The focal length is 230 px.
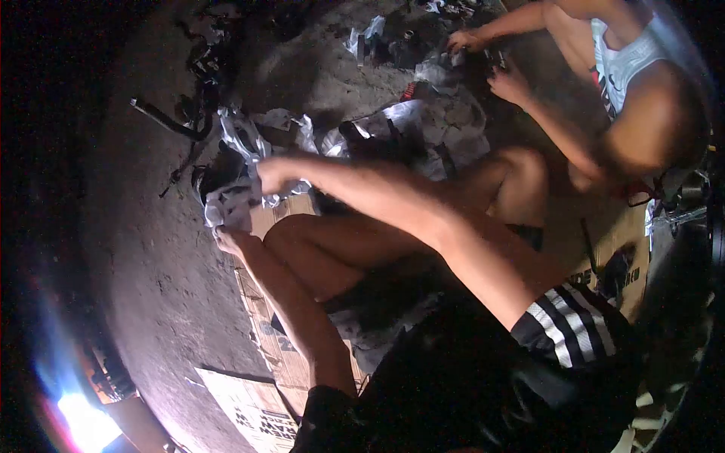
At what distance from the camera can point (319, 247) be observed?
0.45 metres

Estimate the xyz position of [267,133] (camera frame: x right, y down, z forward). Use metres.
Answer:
(-0.323, -0.305, 0.645)

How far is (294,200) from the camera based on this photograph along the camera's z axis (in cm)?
64.0

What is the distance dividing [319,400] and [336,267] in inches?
10.01

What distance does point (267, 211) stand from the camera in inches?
25.62

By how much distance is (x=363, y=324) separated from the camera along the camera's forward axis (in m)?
0.46

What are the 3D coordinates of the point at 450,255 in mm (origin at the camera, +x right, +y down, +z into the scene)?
(85, 27, 231)

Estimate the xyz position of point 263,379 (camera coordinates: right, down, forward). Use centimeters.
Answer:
(-43.2, 61.5, 72.9)

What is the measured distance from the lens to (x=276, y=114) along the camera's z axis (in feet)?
2.08

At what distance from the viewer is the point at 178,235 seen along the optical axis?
725 millimetres

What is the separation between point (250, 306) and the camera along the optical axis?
0.69 m

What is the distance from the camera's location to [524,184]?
0.41 metres

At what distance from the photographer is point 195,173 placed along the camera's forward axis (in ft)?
2.06
